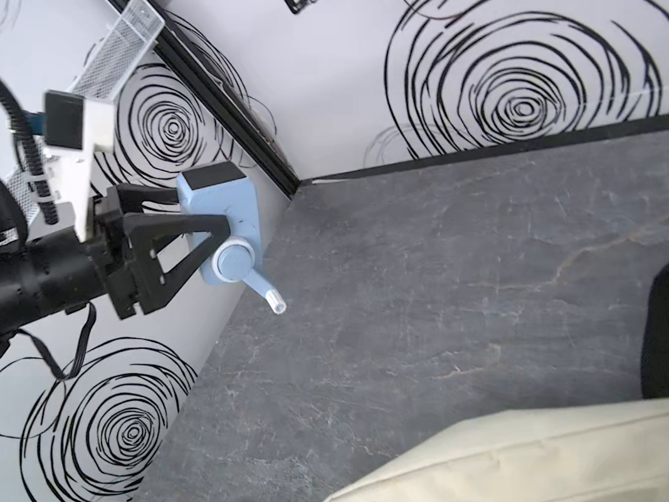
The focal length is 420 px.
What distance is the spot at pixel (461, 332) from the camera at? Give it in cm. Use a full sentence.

The camera's distance to the spot at pixel (461, 332) comes out to 46.9 centimeters.

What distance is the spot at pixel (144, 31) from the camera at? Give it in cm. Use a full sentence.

The camera's distance to the spot at pixel (144, 31) comes out to 60.4 centimeters.

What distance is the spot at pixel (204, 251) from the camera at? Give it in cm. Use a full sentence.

The camera's distance to the spot at pixel (204, 251) comes out to 30.2 centimeters.

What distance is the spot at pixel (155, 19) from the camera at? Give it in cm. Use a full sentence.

The camera's distance to the spot at pixel (155, 19) comes out to 59.8 centimeters.

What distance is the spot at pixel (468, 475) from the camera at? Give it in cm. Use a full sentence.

The camera's distance to the spot at pixel (468, 475) comes out to 30.3 centimeters.

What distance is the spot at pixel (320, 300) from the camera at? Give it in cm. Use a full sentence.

The camera's distance to the spot at pixel (320, 300) comes out to 61.5 centimeters.

